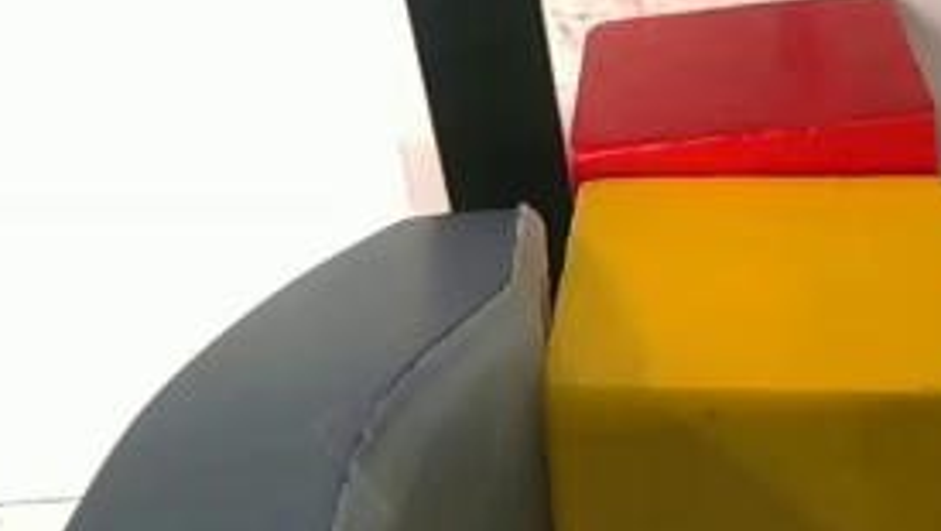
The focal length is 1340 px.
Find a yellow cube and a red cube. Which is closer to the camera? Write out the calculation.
Yellow cube: at (781, 453), depth ≈ 11.1 cm
Red cube: at (757, 90), depth ≈ 15.0 cm
Compare the depths: 11.1 < 15.0
Closer to the camera: yellow cube
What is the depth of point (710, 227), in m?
0.132
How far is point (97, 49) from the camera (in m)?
0.186
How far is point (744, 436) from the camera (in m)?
0.111
